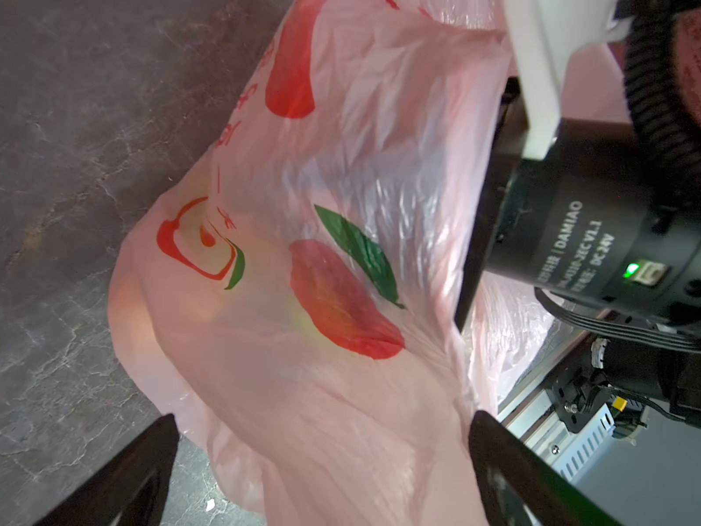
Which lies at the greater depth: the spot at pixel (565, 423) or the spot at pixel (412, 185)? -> The spot at pixel (565, 423).
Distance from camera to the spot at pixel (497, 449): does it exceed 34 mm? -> Yes.
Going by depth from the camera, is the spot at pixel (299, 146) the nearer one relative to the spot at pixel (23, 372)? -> Yes.
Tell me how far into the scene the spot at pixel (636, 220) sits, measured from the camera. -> Approx. 89 mm.
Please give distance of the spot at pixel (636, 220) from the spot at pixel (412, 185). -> Approx. 64 mm.
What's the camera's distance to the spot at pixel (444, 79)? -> Approx. 79 mm.
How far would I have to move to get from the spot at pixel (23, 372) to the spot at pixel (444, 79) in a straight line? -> Approx. 318 mm.
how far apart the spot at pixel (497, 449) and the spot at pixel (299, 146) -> Approx. 99 mm.
